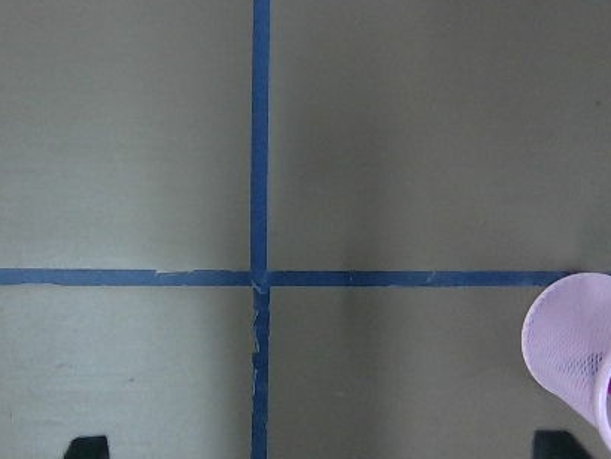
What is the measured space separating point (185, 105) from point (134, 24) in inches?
2.14

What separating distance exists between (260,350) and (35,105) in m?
0.201

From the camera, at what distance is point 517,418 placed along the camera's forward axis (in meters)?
0.469

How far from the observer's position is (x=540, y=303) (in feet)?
1.455

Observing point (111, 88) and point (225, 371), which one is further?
point (225, 371)

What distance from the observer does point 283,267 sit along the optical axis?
1.416 feet

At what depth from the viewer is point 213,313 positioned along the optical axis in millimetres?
431

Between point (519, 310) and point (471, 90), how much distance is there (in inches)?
5.62

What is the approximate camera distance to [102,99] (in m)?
0.400

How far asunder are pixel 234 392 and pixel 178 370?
0.126ft

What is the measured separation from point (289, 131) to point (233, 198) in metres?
0.053

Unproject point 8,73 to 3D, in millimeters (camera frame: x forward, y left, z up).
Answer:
(392, 172, 90)

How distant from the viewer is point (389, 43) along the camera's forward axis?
1.350 feet

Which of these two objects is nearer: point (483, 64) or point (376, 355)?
point (483, 64)

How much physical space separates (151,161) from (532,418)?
0.972 ft

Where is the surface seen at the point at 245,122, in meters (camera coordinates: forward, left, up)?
(0.412, 0.036, 0.064)

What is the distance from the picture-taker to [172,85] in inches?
15.87

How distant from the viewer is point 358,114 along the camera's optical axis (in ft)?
1.371

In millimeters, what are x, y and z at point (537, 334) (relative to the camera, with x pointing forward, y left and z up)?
(430, -139, -63)

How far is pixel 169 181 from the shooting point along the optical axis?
413 mm
